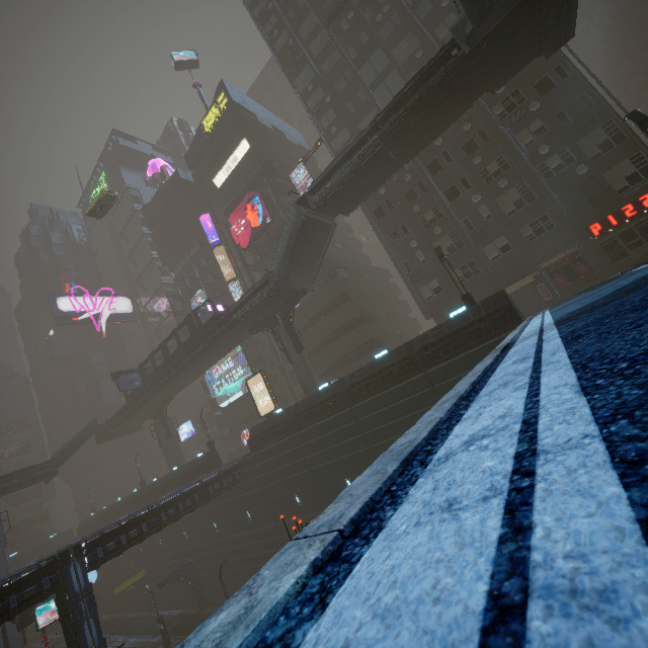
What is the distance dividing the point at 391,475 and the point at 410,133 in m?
24.8

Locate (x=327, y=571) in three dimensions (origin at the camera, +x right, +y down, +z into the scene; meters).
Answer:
(0.01, 0.77, 1.00)

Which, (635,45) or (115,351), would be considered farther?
(115,351)

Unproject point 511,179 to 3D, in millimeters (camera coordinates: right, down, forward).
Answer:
(15099, -11599, 26047)

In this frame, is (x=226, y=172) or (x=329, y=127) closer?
(x=329, y=127)

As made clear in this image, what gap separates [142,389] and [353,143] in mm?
36525

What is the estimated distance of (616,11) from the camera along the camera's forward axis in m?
56.5

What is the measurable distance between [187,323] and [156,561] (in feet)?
97.8

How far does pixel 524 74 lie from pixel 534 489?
3479 centimetres

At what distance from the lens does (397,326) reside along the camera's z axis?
132 feet

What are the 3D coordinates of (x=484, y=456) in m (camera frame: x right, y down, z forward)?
(0.61, 0.50, 1.24)

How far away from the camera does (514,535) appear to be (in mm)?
705

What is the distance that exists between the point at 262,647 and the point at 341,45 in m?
42.4

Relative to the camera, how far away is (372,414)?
21.6 meters

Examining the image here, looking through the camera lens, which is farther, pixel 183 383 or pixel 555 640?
pixel 183 383

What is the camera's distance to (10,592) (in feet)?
55.1

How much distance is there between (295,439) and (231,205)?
3205 centimetres

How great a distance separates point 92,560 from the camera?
19.8m

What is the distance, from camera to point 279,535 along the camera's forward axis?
27391mm

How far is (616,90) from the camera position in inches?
2259

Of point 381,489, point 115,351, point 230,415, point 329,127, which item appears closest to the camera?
point 381,489

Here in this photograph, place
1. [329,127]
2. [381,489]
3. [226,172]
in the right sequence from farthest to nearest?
[226,172]
[329,127]
[381,489]

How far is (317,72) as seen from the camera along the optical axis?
3422 centimetres
